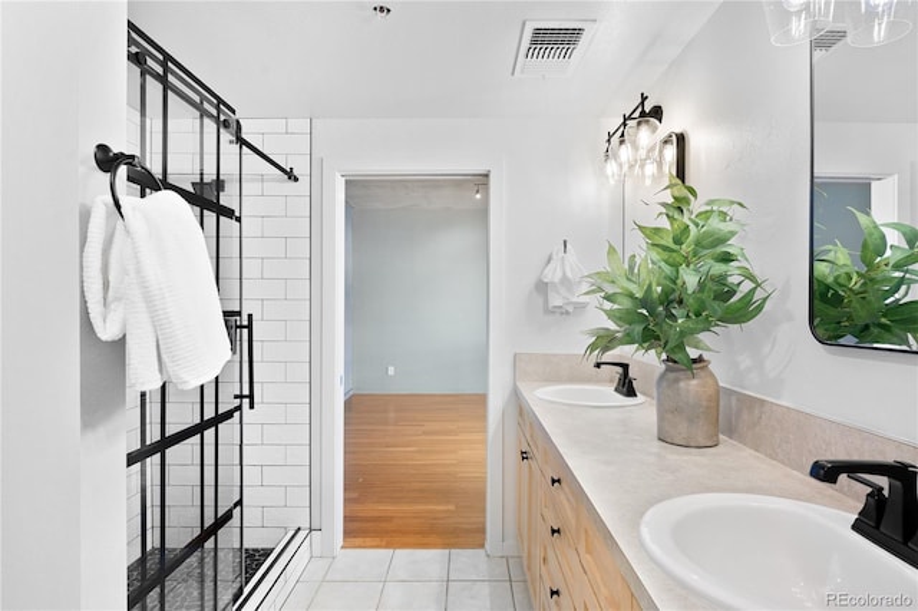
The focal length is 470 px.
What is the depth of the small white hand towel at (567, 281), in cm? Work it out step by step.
Edges: (564, 239), (580, 307)
Real size ≈ 36.9 cm
Apparent size = √((580 − 564)² + (307 − 239)²) = 70 px
Depth = focal length × real size ÷ apparent size = 470 × 36.9 ÷ 70 = 247.8 cm
